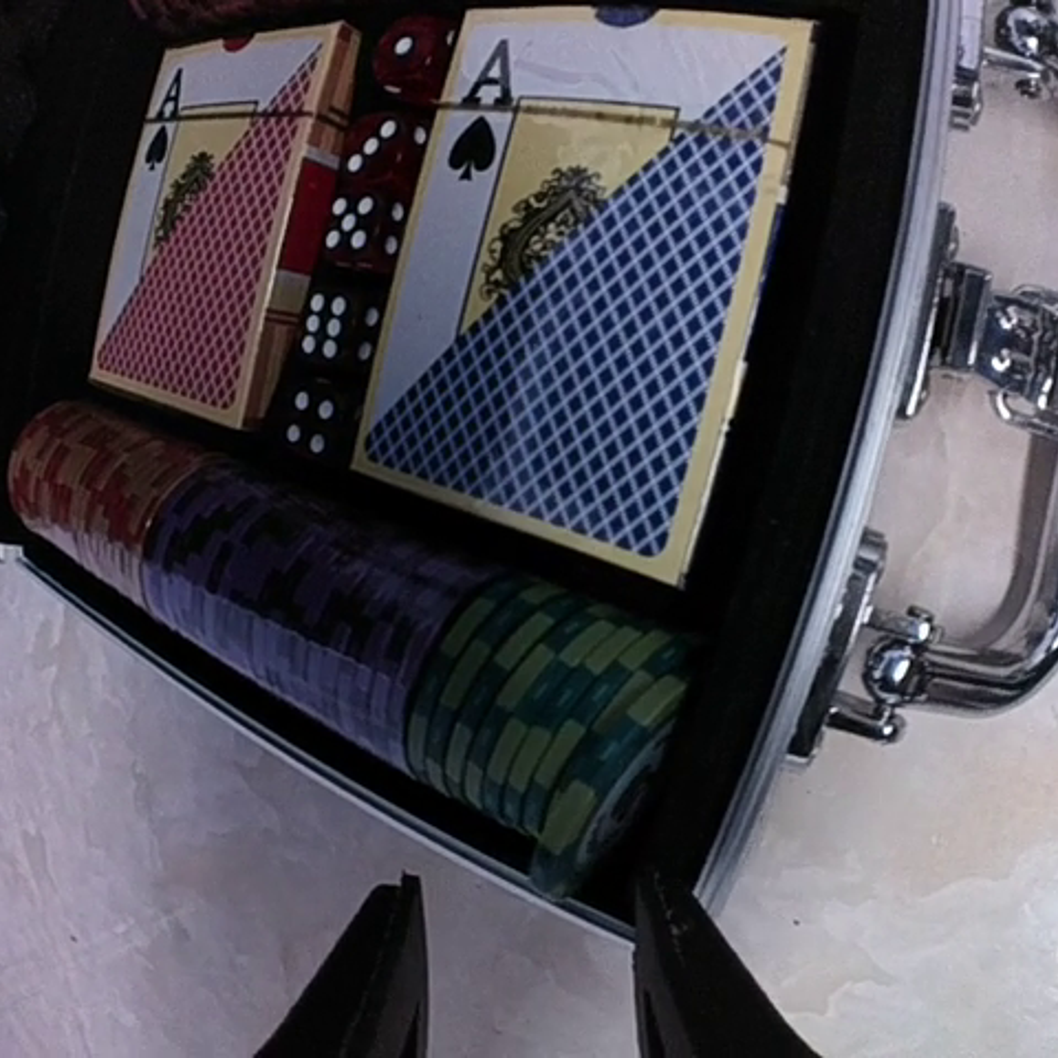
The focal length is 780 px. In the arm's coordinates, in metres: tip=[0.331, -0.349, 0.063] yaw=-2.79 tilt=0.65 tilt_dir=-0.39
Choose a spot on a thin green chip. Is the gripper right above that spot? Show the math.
Thin green chip: pixel (468, 743)
Where the gripper would land: (564, 882)
Gap right in the picture ~ -0.014 m
Gap up in the picture ~ 0.020 m
Picture right, in the arm's axes = (cos(yaw), sin(yaw)) = (cos(-2.79), sin(-2.79)) = (-0.939, -0.344)
Picture up, in the arm's axes = (-sin(yaw), cos(yaw)) = (0.344, -0.939)
Move = gap right * picture right + gap up * picture up = -0.014 * (-0.939, -0.344) + 0.020 * (0.344, -0.939) = (0.020, -0.014) m
Goal = tip + move = (0.331, -0.349) + (0.020, -0.014) = (0.351, -0.363) m
Distance to move = sqrt(0.020**2 + (-0.014)**2) = 0.024 m
Lined up (within 0.02 m)? 0.024 >= 0.02, so no
